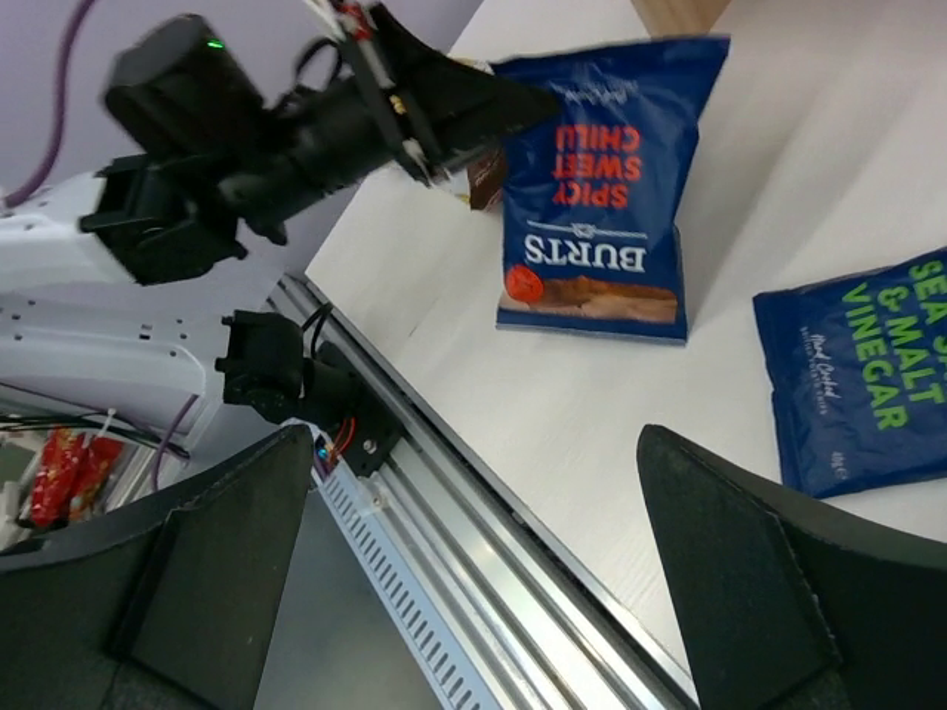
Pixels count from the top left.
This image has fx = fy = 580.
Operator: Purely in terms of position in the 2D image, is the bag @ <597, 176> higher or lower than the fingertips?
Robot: Higher.
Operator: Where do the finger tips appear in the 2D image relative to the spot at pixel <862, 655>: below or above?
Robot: Above.
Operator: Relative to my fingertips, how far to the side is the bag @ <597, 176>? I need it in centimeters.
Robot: Right by 7.6 centimeters.
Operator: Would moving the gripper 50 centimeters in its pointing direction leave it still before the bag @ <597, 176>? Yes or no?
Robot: No.
